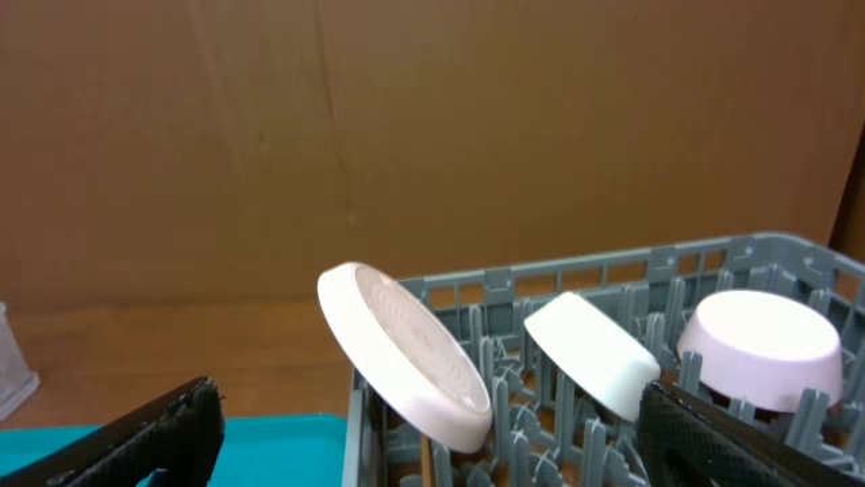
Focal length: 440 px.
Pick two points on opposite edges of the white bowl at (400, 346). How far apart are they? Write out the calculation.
True size: about 16.4 cm
Opposite edges: (334, 270), (482, 443)
Size in pixels = sqrt((482 - 334)^2 + (443 - 270)^2) = 228 px
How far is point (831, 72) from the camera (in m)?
0.53
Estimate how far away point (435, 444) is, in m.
0.28
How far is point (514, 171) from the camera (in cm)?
58.7
